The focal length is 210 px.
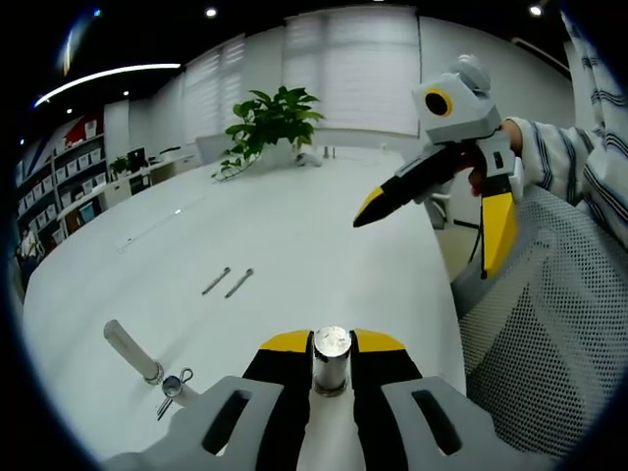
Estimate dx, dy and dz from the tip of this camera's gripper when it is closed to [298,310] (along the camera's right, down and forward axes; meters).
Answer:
(-0.032, 0.011, 0.081)

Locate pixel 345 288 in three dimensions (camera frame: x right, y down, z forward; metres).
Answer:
(0.020, 0.054, 0.226)

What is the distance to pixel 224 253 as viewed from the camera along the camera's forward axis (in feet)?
0.907

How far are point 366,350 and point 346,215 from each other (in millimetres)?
331

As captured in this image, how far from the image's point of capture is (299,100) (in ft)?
2.363

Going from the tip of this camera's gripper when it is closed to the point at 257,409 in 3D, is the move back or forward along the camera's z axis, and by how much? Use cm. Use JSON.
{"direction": "back", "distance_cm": 7.1}

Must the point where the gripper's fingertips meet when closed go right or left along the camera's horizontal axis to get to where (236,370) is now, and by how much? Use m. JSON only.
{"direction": "left", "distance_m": 0.077}

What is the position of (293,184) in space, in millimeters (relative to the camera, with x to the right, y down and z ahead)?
(-99, -161, 585)

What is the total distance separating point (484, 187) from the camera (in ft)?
0.336

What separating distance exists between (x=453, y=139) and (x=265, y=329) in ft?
0.825

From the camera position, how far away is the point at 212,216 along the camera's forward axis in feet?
1.288

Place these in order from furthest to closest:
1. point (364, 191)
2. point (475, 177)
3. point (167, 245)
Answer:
point (364, 191) → point (167, 245) → point (475, 177)

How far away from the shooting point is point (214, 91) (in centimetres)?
236.8

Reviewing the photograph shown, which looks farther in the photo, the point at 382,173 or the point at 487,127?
the point at 382,173

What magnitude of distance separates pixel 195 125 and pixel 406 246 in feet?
13.323

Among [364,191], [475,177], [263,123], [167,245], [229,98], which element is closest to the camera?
[475,177]

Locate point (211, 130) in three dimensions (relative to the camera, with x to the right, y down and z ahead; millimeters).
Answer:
(-1939, -1837, 2708)

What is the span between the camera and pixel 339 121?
2158mm

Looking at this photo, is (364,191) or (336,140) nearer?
(364,191)

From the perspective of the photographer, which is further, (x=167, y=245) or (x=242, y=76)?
(x=242, y=76)

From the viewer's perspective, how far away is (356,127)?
7.009 feet

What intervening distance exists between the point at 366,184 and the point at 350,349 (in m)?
0.559

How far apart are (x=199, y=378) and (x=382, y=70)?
8.770 feet

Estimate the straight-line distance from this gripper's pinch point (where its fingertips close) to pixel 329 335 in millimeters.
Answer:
14

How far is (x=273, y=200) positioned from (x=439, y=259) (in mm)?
369

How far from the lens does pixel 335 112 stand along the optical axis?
6.947 ft

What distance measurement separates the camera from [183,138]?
2959 millimetres
